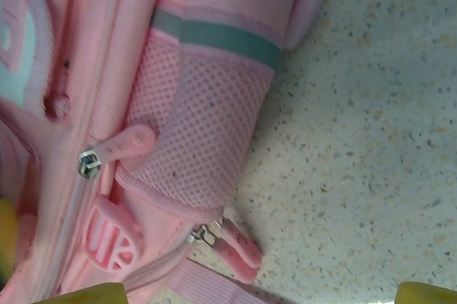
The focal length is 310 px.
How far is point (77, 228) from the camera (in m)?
0.168
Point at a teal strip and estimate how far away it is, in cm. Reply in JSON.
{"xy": [221, 36], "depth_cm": 12.0}
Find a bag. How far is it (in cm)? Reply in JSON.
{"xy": [133, 88], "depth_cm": 14.8}
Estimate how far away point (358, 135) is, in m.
0.151
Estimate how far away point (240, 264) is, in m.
0.171
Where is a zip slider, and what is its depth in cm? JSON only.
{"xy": [135, 141], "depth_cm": 14.6}
